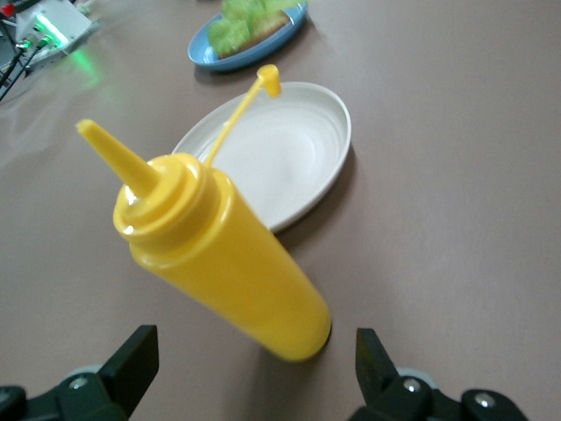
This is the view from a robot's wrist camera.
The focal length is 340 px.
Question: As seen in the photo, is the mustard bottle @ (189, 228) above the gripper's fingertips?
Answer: Yes.

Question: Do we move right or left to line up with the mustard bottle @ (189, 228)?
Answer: In the photo, the mustard bottle @ (189, 228) is found to the left of the gripper.

